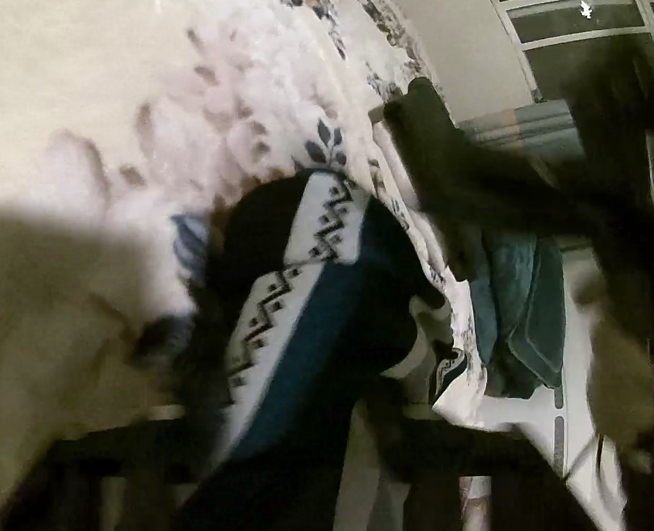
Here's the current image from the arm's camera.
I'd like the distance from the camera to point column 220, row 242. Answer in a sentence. Point column 220, row 242 is at a depth of 16.6 cm.
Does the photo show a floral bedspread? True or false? true
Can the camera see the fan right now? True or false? false
